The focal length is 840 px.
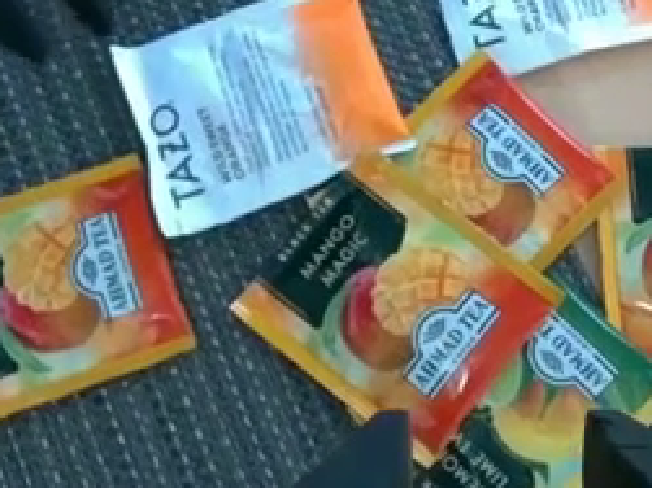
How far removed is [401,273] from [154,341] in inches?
3.01

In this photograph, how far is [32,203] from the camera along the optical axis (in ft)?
0.903

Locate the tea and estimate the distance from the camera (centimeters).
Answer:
[505, 292], 25.0 centimeters

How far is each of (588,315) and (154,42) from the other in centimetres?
16.2

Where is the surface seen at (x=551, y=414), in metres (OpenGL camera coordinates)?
(0.066, -0.050, -0.240)

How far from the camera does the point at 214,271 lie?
266 mm

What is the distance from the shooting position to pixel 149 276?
0.871ft

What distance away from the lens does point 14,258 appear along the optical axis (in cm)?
27.1

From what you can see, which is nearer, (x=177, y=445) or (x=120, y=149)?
(x=177, y=445)

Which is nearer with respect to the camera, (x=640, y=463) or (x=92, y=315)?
(x=640, y=463)

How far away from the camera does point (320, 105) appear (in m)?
0.273

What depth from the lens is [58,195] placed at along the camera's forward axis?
0.275 meters

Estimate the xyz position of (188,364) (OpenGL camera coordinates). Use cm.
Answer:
(-4.0, -3.7, -25.9)

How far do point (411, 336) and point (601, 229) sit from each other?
6.9cm

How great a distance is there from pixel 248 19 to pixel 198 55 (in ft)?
0.066

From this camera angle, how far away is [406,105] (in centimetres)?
27.6

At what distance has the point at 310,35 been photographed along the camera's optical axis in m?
0.281

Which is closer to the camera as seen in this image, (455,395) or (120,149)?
(455,395)
